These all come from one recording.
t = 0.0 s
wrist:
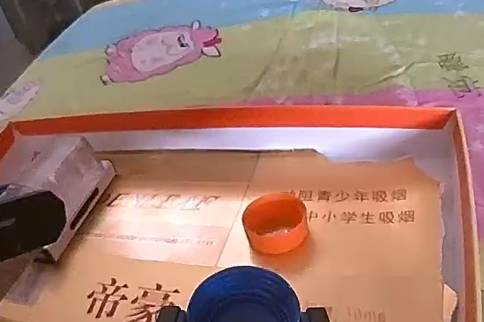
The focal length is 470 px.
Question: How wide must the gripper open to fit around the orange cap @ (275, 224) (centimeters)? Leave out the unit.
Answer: 3.0

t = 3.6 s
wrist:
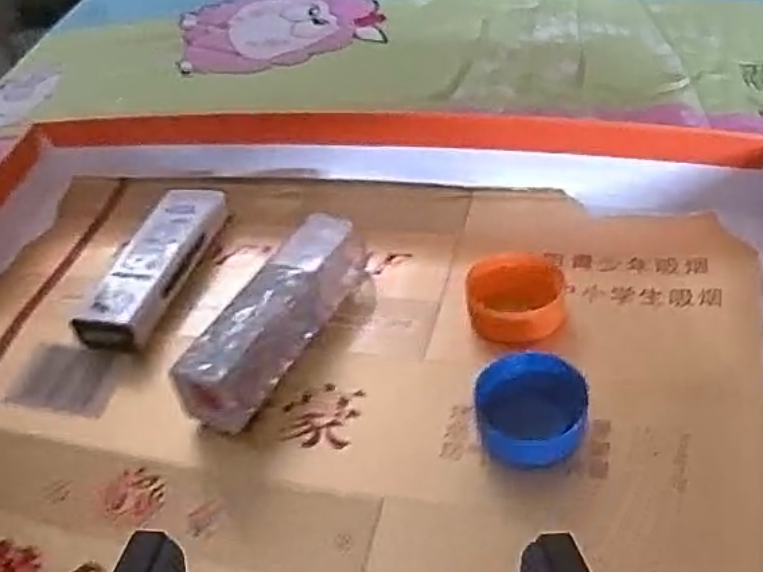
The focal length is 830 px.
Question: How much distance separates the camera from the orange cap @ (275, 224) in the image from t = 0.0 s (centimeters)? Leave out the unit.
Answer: 22.7

